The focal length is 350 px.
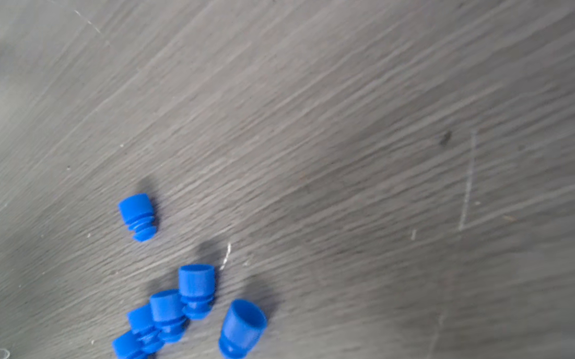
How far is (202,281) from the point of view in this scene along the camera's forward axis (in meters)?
0.143

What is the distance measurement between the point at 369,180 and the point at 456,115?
0.107 ft

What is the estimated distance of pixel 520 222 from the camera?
110mm

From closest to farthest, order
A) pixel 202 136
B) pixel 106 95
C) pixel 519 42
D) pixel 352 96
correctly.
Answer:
pixel 519 42 < pixel 352 96 < pixel 202 136 < pixel 106 95

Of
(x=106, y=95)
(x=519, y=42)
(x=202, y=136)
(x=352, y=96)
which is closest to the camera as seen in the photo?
(x=519, y=42)

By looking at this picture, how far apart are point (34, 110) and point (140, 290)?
0.565 feet

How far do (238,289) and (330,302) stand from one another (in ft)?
0.135

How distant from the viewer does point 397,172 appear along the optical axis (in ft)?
0.417

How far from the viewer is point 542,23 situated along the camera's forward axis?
11.6 cm

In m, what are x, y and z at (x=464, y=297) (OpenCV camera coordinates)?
(0.053, 0.034, 0.113)

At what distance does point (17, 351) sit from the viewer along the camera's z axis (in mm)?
223

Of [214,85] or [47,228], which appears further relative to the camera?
[47,228]

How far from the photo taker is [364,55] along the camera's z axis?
0.455 ft

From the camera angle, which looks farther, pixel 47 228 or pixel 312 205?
pixel 47 228

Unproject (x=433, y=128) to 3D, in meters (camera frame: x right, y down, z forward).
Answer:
(0.047, -0.015, 0.124)

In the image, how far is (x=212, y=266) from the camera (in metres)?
0.150

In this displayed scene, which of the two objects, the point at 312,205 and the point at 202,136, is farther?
the point at 202,136

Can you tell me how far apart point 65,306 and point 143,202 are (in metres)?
0.102

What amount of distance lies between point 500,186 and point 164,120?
0.150 meters

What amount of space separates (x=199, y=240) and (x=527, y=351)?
124 mm

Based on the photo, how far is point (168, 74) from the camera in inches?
7.30

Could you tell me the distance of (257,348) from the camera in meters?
0.140

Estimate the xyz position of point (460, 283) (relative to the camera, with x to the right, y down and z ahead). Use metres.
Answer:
(0.052, 0.030, 0.114)
